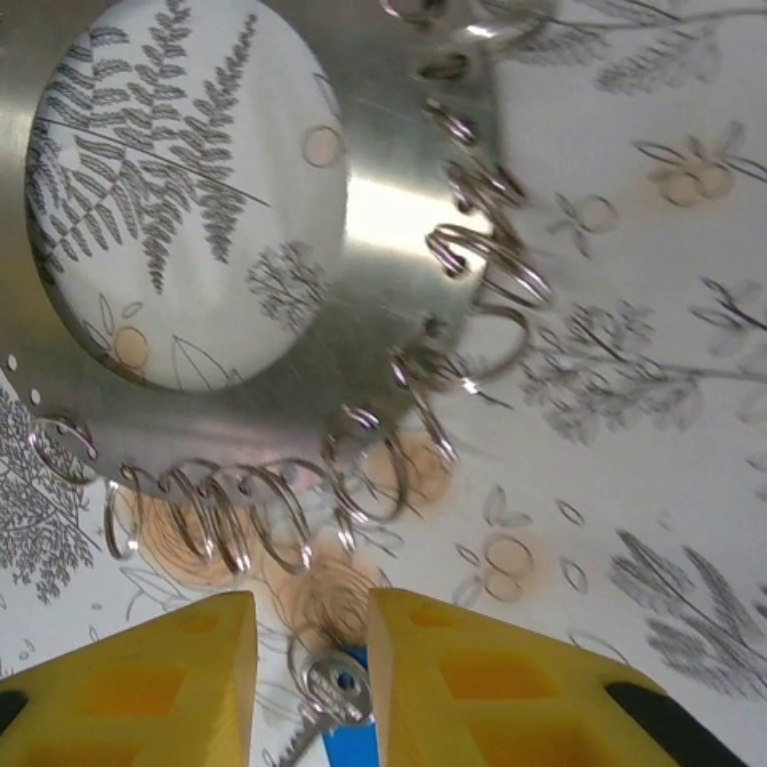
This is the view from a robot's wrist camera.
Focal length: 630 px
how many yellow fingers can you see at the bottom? There are two yellow fingers.
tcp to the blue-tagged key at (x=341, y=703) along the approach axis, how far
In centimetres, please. 2.8
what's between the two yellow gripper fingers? A key with a blue tag is between the gripper fingers.
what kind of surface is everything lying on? white surface with a botanical print
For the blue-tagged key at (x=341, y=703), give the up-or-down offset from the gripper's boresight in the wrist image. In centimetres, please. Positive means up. -5.4
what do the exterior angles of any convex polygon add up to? They always add up to 360 degrees, taking one at each vertex.
